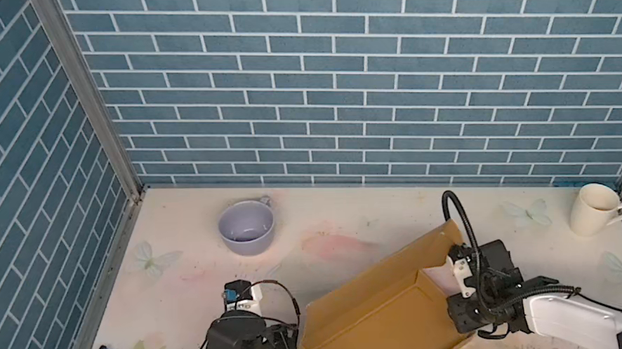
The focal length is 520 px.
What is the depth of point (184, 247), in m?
1.128
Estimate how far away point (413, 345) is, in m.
0.963
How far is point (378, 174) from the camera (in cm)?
126.3
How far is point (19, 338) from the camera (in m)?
0.850
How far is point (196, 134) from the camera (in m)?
1.168
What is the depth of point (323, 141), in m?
1.178
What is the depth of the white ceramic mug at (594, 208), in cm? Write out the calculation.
Edge pixels: (570, 221), (618, 194)
Physical size ≈ 11.9 cm
Size in the image = √((618 − 570)² + (221 − 194)²) = 55 px
Depth = focal length × physical size ÷ size in the image = 520 × 11.9 ÷ 55 = 112.5 cm
